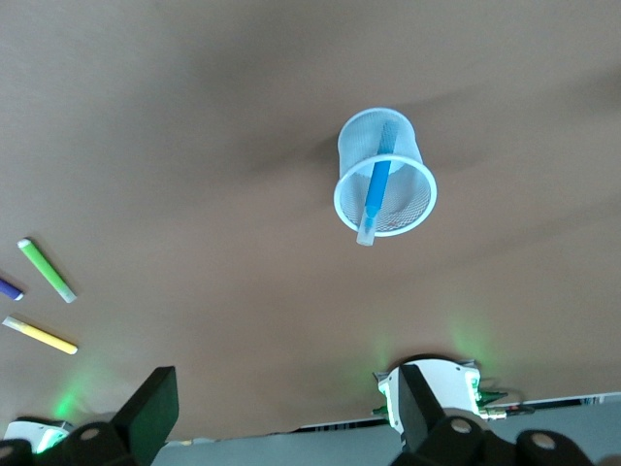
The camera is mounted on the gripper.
Q1. Tell me the distance from the viewpoint to pixel (606, 48). Give it in cm. Answer in JSON.
A1. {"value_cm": 32.8}

Q2. Pixel (423, 144) is how far from the camera in cm? Answer in JSON.
A2. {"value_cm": 40.0}

Q3. Guess how far pixel (230, 353) is from the lens. Give it in cm. Answer in JSON.
A3. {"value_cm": 71.2}

Q4. Let me know the depth of pixel (114, 51). Give it in cm. Answer in JSON.
A4. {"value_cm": 35.5}

Q5. How far off is pixel (486, 57) from whoever took this picture in cm? Answer in JSON.
A5. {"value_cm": 33.8}

Q6. From where the camera sits, does pixel (245, 413) lie nearer than pixel (61, 50)? Answer in JSON.
A6. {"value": false}

